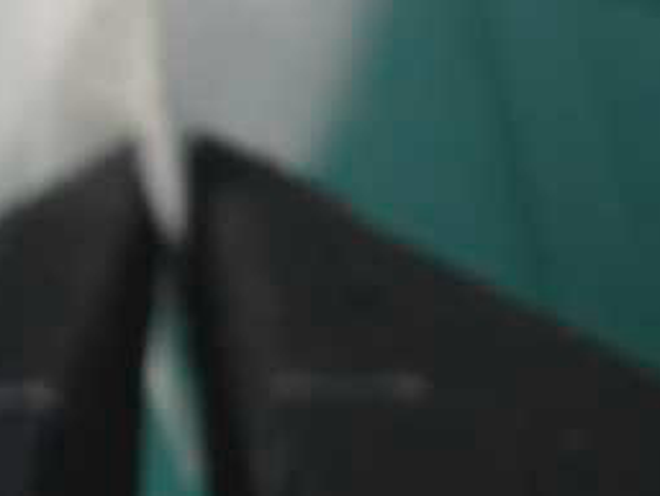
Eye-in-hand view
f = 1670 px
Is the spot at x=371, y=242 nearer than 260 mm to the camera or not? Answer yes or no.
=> Yes
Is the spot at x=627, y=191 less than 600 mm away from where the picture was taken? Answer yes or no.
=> Yes
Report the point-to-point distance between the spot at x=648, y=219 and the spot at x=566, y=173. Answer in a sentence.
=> It's about 21 mm.
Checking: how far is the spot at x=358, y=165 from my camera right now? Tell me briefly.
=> About 381 mm from the camera.
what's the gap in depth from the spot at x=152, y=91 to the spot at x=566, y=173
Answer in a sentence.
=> The spot at x=566, y=173 is farther by 254 mm.
